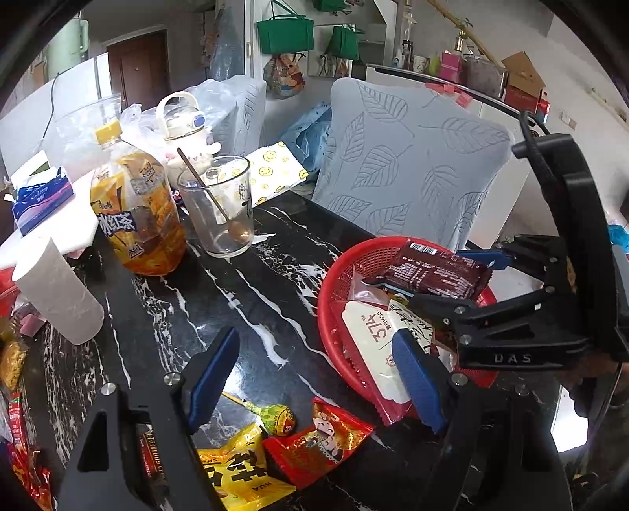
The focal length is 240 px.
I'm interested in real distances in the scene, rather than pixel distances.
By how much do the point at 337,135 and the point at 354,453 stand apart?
0.610 meters

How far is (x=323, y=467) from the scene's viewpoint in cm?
13.3

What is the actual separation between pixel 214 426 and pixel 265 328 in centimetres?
11.1

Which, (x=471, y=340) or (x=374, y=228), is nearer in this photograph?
(x=471, y=340)

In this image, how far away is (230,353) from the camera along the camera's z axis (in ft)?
0.328

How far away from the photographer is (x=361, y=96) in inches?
18.25

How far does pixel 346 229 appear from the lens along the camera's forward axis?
34.4 cm

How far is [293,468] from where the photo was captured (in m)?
0.132

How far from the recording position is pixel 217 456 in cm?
12.1

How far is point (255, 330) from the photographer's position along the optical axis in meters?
0.230

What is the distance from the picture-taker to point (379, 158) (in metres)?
0.499

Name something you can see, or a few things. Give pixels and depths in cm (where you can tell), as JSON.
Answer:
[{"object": "glass cup", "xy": [218, 206]}, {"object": "lollipop", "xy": [275, 419], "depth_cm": 15.2}, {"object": "yellow snack bag", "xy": [236, 472]}, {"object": "red snack bag", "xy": [319, 444], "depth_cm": 13.8}, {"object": "tea bottle", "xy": [138, 212], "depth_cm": 19.4}]

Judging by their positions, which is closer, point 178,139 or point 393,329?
point 393,329

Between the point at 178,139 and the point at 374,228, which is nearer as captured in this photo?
the point at 178,139

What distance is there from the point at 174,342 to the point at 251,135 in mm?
481

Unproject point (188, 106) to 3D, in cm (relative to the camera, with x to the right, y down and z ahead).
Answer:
(-22.4, -28.4, 31.9)

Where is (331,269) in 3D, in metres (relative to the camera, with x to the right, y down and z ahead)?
(0.015, 0.003, 0.208)

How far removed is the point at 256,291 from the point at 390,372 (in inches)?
7.11
